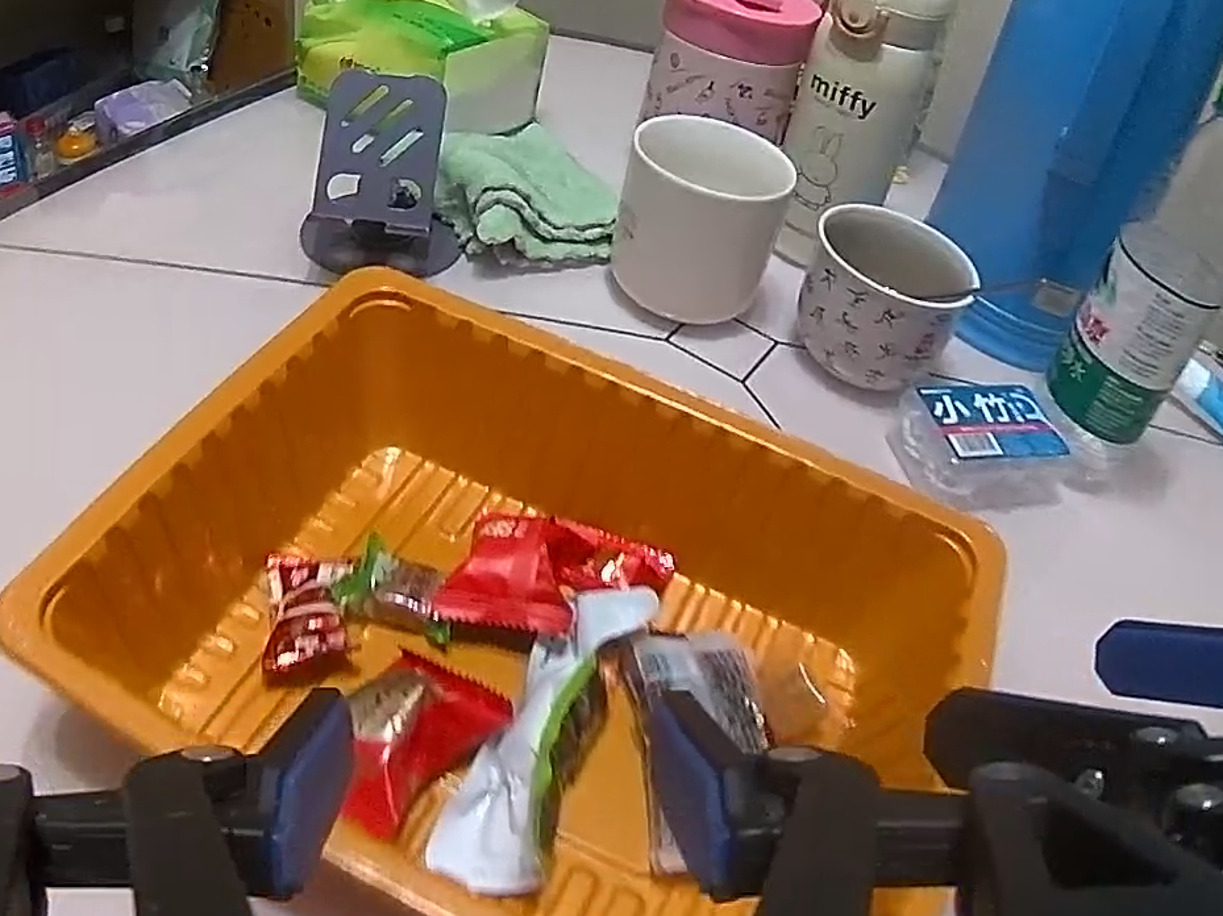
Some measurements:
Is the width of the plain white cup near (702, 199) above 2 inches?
yes
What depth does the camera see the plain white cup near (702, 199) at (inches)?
~17.2 inches
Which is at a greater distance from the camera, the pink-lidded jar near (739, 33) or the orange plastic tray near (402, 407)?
the pink-lidded jar
